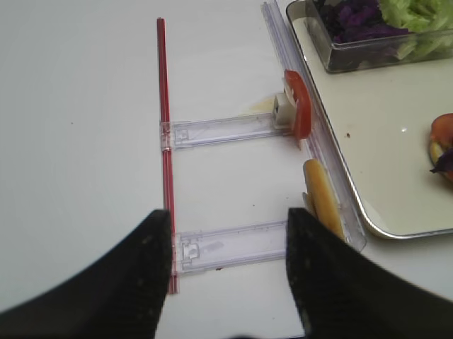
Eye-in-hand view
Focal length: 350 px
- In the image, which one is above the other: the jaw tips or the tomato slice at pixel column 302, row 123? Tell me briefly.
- In the image, the tomato slice at pixel column 302, row 123 is above the jaw tips.
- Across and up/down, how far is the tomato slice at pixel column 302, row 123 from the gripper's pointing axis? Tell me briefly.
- It's 3.1 inches to the right and 1.3 inches down.
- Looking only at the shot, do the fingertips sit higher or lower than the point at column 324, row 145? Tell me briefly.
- The fingertips are lower in the shot.
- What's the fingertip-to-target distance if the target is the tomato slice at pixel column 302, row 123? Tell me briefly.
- The gap is 10.2 inches.
